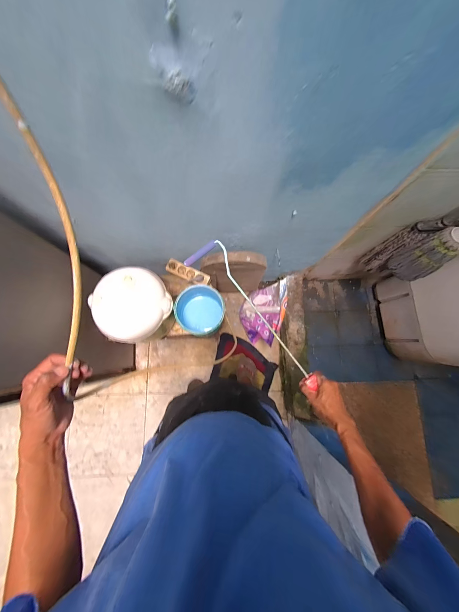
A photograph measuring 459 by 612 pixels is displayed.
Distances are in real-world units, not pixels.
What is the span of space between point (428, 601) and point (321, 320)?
119.4cm

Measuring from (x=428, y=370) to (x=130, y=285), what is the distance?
5.280 feet

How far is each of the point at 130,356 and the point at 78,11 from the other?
3.913 ft

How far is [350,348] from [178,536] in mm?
1336

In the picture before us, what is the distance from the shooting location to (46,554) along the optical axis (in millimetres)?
284

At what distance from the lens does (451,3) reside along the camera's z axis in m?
0.278

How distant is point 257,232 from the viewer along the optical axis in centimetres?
80.4

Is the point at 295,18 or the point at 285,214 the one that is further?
the point at 285,214

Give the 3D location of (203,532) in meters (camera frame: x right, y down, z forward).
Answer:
(-0.026, 0.226, 0.227)

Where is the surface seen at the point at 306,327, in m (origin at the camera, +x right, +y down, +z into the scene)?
(0.448, 0.126, 1.316)

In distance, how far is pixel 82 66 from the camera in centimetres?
33.0

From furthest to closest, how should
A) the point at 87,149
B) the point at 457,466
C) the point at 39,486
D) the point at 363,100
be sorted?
the point at 457,466 → the point at 87,149 → the point at 363,100 → the point at 39,486

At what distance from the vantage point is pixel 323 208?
0.665 metres

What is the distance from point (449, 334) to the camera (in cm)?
91.4

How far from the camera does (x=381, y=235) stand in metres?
0.880

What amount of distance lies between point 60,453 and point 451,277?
1.265 metres

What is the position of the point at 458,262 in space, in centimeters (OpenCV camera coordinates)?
(84.9, -16.1, 84.2)

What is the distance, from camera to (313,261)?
3.566 feet

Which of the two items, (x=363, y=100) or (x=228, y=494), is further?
(x=363, y=100)

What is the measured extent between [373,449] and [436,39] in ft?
4.991

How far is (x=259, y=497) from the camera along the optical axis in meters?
0.270

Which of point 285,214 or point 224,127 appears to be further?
point 285,214

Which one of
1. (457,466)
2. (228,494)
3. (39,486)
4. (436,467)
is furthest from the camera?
(457,466)
